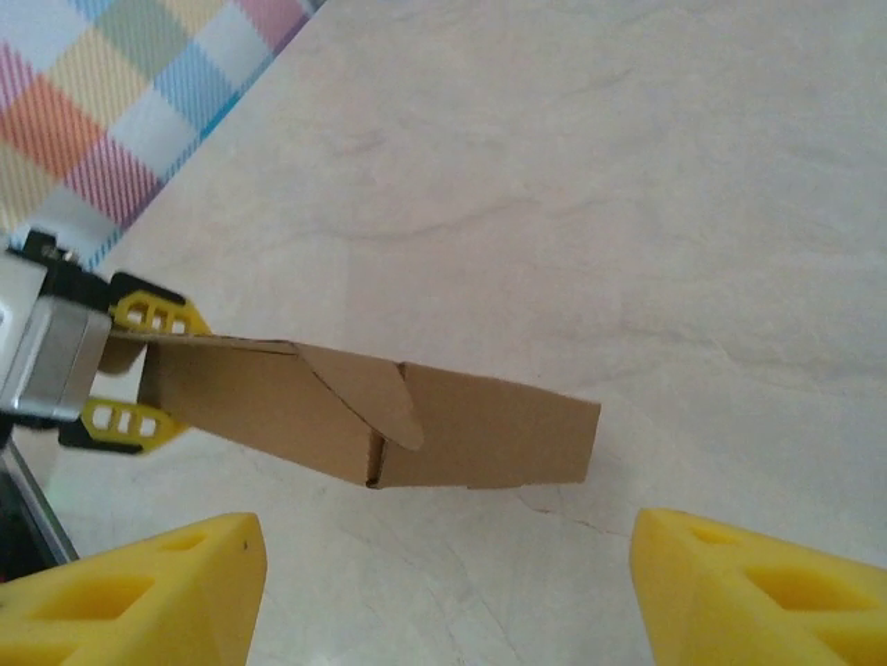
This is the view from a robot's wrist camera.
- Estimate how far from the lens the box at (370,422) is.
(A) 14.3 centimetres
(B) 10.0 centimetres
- (A) 14.3 centimetres
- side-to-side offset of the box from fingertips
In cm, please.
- 1.9 centimetres to the left
